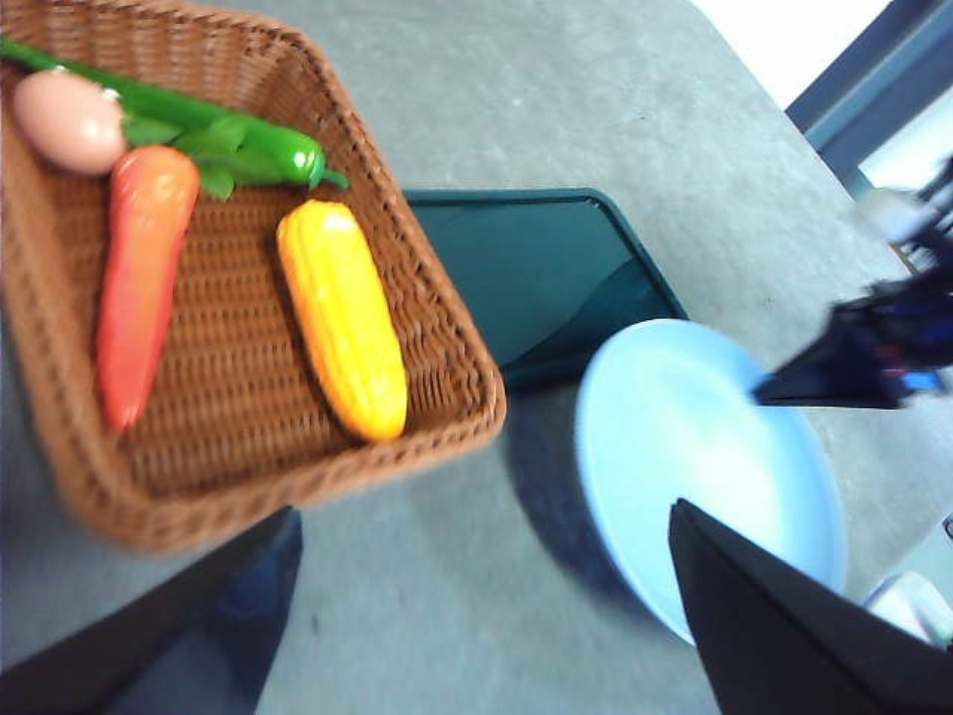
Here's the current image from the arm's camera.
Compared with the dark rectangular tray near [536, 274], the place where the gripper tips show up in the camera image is lower.
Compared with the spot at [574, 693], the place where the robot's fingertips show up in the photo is higher.
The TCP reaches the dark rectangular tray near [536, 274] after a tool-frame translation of 3.6 cm right, 4.9 cm down and 39.6 cm forward.
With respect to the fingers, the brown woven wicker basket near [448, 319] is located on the left.
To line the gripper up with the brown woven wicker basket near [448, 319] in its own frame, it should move 2.2 cm left and 3.6 cm down.
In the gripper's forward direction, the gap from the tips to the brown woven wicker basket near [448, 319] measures 24.2 cm.
